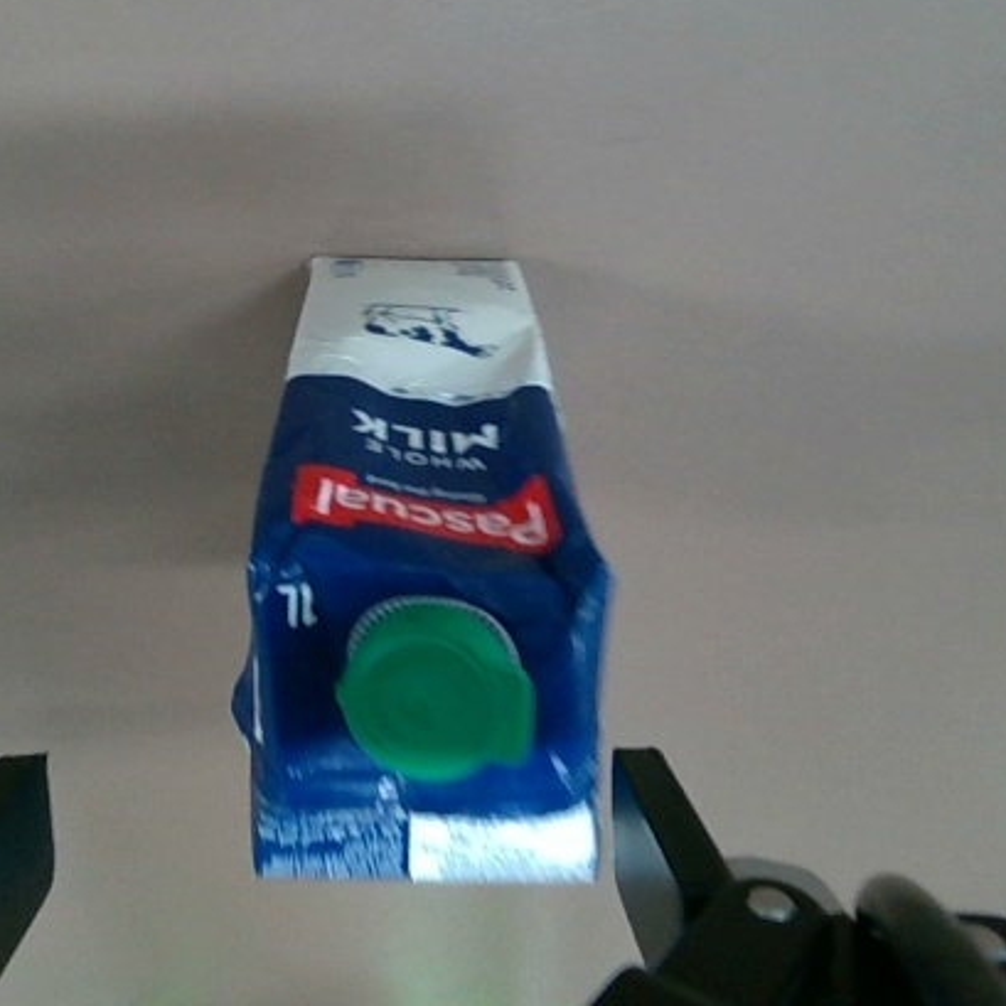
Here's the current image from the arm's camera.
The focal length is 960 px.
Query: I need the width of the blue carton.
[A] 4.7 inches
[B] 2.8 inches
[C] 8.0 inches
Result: [B] 2.8 inches
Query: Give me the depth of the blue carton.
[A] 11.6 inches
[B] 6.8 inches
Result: [B] 6.8 inches
